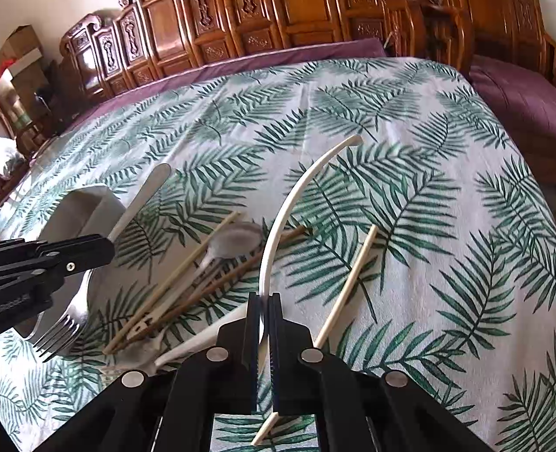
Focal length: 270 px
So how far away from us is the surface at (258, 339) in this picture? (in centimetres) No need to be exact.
The camera is 9 cm from the surface at (258, 339).

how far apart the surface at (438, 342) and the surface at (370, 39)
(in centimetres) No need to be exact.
approx 111 cm

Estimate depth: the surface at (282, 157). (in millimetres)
The depth is 308 mm.

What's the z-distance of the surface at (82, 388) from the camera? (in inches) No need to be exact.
Approximately 7 in.

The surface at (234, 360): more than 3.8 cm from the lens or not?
Yes

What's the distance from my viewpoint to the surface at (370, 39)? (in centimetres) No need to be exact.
It's about 85 cm away.

